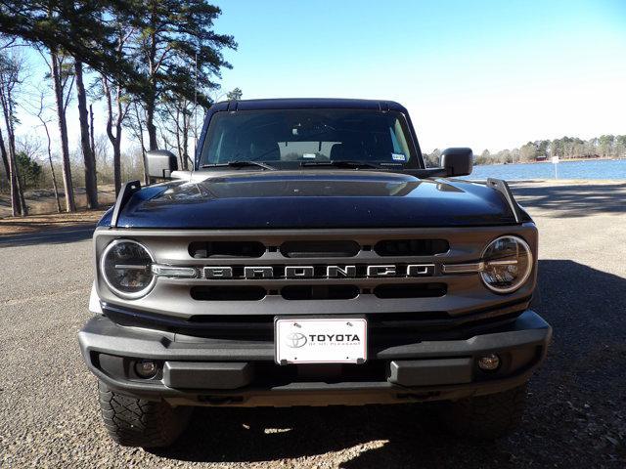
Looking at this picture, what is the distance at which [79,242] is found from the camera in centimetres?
1084

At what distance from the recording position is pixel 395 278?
1.78 metres

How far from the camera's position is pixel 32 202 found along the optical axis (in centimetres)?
3453

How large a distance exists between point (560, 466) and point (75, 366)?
317 centimetres

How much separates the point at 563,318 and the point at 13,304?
5838 millimetres

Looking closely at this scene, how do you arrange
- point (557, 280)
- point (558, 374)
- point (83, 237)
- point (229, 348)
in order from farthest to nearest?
point (83, 237), point (557, 280), point (558, 374), point (229, 348)

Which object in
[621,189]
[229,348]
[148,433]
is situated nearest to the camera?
[229,348]

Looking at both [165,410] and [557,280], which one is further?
[557,280]

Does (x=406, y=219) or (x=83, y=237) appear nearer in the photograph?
(x=406, y=219)

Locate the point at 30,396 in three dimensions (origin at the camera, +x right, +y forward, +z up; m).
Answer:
(-1.81, 2.94, -1.04)

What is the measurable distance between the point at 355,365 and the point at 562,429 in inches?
56.4

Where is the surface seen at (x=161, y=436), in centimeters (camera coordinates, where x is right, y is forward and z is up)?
(-72, 218, -96)

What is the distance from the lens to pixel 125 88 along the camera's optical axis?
14.8 meters

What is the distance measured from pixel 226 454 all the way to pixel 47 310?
360 cm

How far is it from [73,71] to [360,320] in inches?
1061

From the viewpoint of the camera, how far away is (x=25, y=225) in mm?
16812

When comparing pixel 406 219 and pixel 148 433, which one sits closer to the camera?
pixel 406 219

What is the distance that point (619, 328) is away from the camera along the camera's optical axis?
3965 mm

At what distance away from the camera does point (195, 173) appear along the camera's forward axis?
10.0ft

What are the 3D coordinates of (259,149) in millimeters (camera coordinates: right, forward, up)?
(-399, 3441, 641)

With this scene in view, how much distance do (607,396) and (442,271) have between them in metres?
1.83

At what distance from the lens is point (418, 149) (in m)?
3.49

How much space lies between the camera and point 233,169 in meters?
3.14
